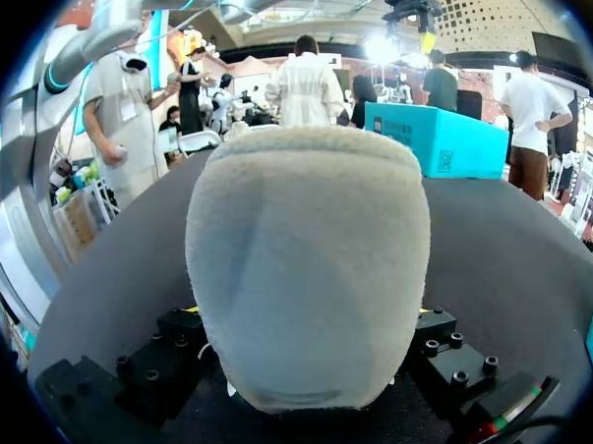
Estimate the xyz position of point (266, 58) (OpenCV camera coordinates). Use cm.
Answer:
(-86.3, -439.2, 425.0)

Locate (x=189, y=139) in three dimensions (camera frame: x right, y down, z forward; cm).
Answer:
(-93.1, -70.4, 151.6)

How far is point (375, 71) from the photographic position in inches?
145.67

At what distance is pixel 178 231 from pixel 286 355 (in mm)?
252

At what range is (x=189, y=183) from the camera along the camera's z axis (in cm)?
41.3

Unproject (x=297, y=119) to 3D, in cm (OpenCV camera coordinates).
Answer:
(0.0, -77.4, 142.8)

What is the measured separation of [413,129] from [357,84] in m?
1.582

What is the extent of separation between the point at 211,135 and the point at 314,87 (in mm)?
875

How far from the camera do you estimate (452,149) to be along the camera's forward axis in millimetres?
307

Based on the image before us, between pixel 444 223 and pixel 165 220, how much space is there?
1.269 ft

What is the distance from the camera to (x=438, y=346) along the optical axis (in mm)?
50

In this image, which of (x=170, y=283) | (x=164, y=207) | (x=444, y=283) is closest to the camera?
(x=444, y=283)

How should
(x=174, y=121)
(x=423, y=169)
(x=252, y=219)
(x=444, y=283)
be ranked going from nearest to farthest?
(x=252, y=219) → (x=444, y=283) → (x=423, y=169) → (x=174, y=121)

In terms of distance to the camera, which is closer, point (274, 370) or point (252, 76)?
point (274, 370)

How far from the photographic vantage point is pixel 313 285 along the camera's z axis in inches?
1.64

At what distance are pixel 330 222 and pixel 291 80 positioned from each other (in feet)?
5.328

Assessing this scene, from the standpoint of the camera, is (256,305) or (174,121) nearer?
(256,305)

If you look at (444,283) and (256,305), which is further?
(444,283)

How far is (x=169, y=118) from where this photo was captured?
8.895ft

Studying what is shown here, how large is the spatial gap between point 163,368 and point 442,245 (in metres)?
0.238

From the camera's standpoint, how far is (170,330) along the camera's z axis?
0.214ft

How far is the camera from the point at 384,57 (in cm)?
345.0

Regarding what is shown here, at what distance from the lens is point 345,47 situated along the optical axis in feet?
11.856
